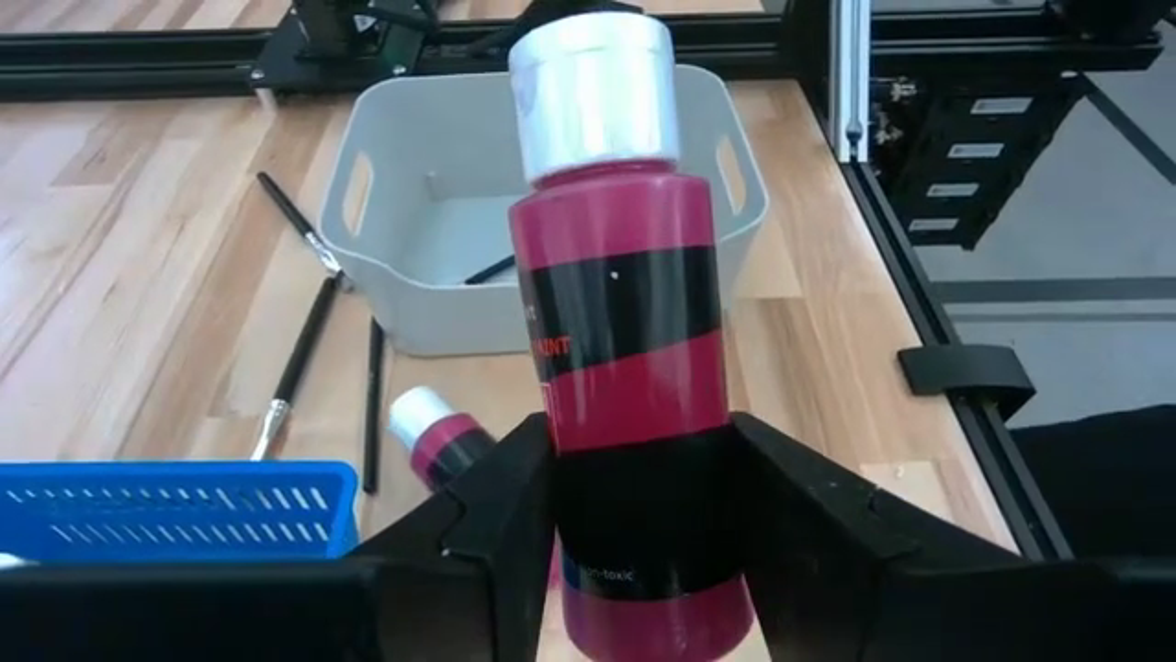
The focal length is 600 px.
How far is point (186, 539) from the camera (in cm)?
24.0
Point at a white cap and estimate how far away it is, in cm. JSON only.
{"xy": [594, 57], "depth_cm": 8.6}
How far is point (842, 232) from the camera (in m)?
0.36
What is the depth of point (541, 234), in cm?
8.8
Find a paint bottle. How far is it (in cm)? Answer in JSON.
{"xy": [610, 223], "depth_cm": 8.5}
